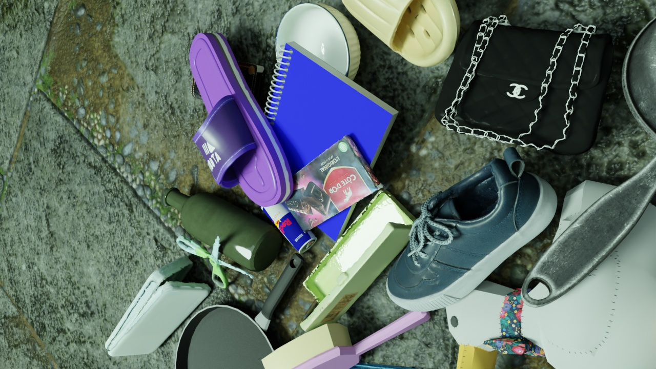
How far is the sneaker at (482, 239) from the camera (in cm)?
50.4
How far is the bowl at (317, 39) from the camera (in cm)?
58.8
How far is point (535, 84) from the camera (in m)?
0.406
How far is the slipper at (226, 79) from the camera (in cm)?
63.4
